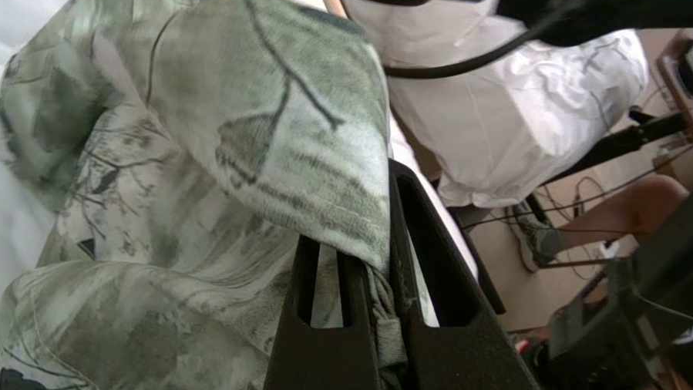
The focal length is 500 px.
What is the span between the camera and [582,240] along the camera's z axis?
1.743 m

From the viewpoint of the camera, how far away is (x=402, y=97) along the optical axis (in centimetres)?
118.3

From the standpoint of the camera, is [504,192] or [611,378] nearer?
[611,378]

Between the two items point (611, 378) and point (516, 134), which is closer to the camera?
point (611, 378)

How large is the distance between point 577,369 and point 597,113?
0.900m

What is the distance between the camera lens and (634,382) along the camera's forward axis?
44.7cm

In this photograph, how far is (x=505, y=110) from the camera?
1.074m

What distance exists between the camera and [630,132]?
4.608ft

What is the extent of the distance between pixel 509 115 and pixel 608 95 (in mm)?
337

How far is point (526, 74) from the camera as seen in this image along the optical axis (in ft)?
3.561

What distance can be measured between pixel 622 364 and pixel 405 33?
83.0cm

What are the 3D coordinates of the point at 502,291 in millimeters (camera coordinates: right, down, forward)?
(514, 322, 1685)

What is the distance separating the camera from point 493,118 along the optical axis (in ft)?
3.587

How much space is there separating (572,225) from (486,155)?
2.654 ft

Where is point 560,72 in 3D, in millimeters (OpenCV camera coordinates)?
(473, -274, 1138)

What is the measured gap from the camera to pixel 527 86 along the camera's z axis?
108.2cm

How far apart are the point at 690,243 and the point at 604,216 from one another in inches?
55.62

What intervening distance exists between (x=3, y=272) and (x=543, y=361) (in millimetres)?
471

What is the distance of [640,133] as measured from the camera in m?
1.388

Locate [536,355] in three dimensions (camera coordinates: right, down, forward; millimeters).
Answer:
(187, 159, 500)
